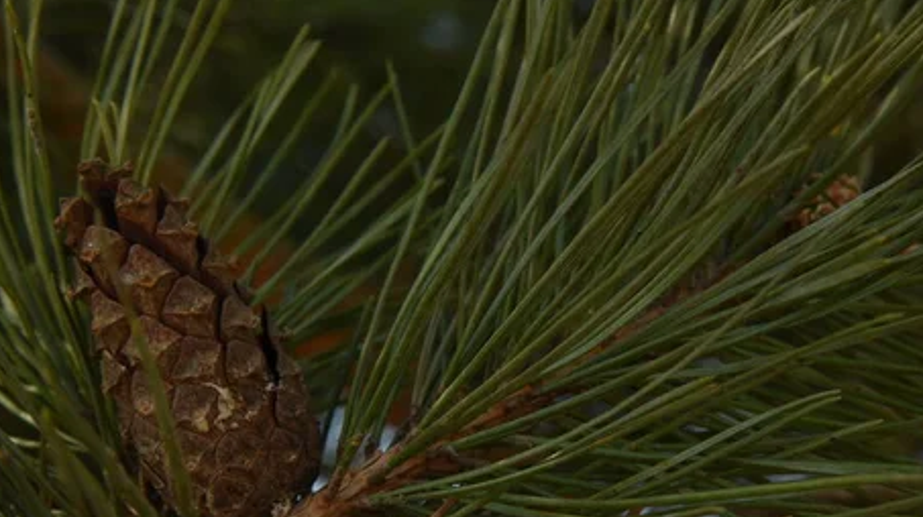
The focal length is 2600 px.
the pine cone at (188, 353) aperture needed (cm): 2.4
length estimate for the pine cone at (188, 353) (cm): 5.5
